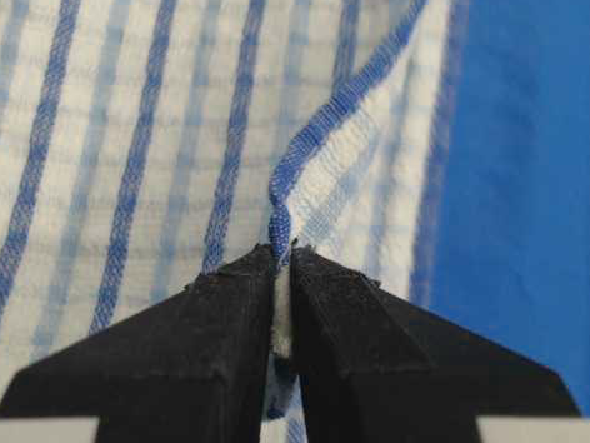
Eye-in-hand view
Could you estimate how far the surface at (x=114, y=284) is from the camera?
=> 20.7 centimetres
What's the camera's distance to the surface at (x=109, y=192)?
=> 21.5 centimetres
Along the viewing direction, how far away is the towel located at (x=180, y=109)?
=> 22.6 centimetres
